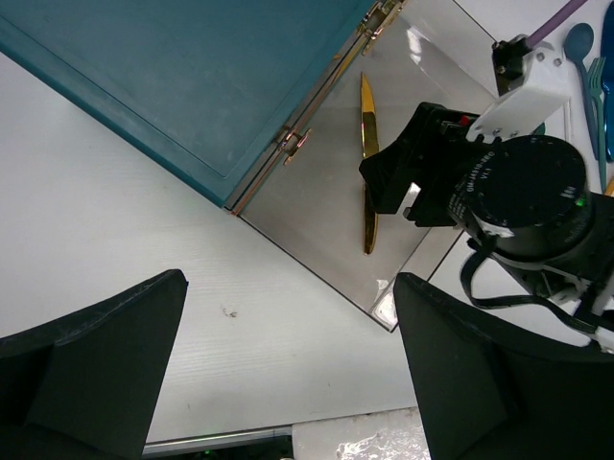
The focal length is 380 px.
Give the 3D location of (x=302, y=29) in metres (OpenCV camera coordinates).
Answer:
(0.000, -0.116, 0.208)

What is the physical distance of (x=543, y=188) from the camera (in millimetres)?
180

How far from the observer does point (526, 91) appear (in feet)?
0.793

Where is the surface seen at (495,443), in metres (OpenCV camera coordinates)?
(0.039, 0.042, 0.075)

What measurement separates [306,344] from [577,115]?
464mm

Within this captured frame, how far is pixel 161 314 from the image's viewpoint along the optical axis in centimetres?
12.6

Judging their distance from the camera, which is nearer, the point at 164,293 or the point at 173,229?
the point at 164,293

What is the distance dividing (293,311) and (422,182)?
0.221 m

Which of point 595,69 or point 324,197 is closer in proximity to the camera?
point 324,197

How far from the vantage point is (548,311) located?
1.592 ft

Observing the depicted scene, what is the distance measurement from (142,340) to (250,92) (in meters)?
0.145

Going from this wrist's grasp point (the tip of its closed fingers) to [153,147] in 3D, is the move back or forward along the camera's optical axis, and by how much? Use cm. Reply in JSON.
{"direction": "forward", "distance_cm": 4.6}

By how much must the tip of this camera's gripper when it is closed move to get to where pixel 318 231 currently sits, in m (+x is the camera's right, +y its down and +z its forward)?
(0.024, -0.023, 0.298)

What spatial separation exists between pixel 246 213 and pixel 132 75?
0.816ft

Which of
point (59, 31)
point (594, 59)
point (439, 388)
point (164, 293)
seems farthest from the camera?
point (594, 59)

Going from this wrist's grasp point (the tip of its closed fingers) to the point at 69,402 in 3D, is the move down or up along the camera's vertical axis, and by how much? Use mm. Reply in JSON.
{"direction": "down", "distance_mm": 18}

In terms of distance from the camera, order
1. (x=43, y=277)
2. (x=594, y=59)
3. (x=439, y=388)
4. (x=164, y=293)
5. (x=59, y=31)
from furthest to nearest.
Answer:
(x=594, y=59) > (x=43, y=277) > (x=59, y=31) > (x=164, y=293) > (x=439, y=388)

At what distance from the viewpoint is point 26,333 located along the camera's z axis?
83 mm

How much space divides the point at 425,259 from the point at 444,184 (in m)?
0.194

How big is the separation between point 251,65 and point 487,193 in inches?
5.66

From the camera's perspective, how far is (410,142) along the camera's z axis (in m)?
0.290

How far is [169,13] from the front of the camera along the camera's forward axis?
0.198 metres

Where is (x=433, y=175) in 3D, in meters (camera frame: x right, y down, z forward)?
(0.101, -0.047, 0.292)

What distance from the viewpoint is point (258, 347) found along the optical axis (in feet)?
1.439

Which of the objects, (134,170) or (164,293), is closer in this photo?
(164,293)

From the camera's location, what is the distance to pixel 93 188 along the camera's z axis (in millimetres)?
416

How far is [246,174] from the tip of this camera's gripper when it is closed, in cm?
7.9
